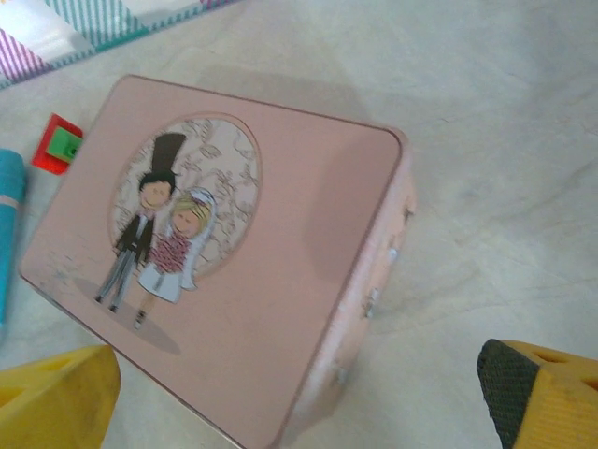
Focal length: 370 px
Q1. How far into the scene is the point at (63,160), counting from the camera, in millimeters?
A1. It's about 406 millimeters away.

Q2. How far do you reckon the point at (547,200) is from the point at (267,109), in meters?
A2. Estimated: 0.186 meters.

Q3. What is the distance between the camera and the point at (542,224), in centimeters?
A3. It's 22.9 centimeters away.

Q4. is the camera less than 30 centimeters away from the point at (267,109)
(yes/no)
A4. Yes

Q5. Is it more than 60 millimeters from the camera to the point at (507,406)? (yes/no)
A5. Yes

